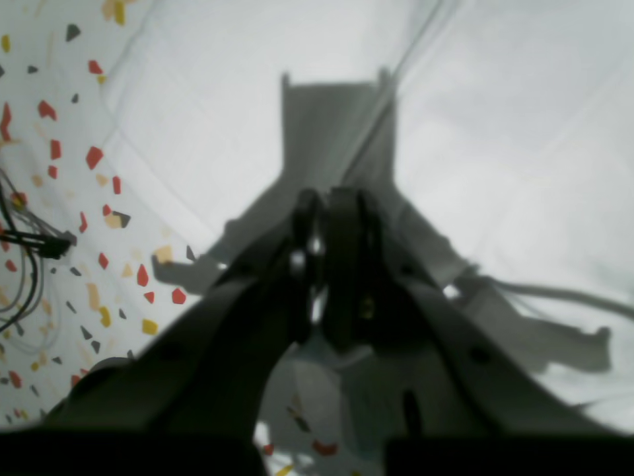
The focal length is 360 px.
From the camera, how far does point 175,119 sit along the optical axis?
0.17 metres

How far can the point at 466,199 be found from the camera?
0.12 metres

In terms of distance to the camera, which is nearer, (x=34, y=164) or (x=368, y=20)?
(x=368, y=20)

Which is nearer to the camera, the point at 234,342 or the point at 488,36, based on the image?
the point at 234,342

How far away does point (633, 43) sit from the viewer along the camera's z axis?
9.5 cm

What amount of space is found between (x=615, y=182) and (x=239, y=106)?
0.446 ft

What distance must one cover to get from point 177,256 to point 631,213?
18.5 centimetres

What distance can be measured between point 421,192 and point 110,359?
0.21m

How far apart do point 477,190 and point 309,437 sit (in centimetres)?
14.3

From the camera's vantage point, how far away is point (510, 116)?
111 millimetres

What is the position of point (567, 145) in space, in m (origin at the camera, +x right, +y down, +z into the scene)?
(0.077, -0.028, 0.107)

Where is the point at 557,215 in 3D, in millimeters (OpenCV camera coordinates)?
(78, -7, 112)

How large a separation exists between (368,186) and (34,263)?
0.725 ft

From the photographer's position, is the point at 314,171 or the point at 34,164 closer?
the point at 314,171

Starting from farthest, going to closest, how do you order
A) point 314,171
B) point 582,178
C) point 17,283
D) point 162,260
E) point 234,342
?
point 17,283 → point 162,260 → point 314,171 → point 582,178 → point 234,342

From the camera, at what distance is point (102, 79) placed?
0.18 m

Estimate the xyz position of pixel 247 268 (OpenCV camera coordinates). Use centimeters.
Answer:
(-1.7, 0.7, 8.9)

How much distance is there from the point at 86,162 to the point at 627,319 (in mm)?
246

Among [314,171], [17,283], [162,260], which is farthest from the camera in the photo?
[17,283]

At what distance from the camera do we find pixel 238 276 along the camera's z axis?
86 mm

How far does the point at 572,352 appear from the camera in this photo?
0.391 ft

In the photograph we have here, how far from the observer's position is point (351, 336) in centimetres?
10.0

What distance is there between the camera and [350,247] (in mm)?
97
